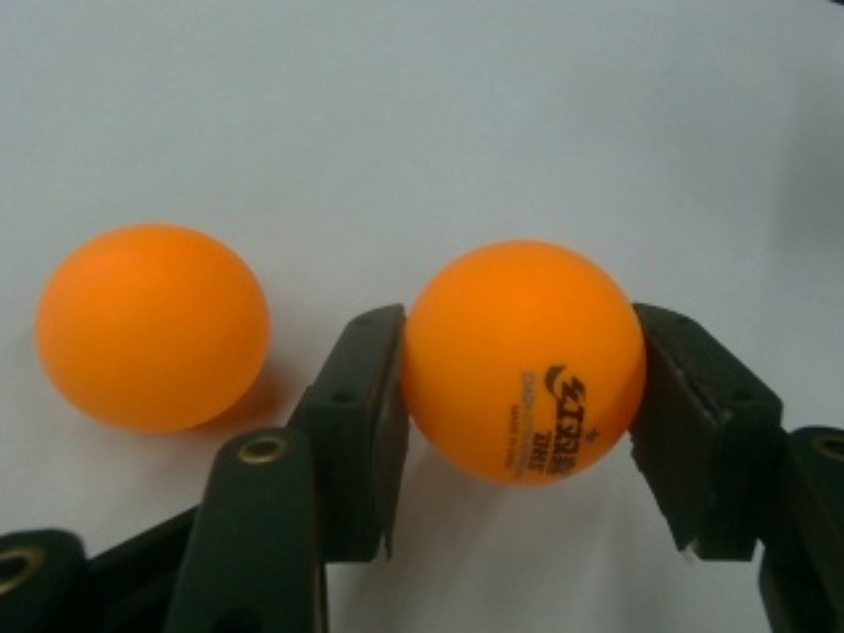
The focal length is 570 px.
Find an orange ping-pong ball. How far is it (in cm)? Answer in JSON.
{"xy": [523, 360], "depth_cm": 6.9}
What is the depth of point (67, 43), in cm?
18.5
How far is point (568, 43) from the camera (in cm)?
23.4
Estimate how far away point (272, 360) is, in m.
0.134
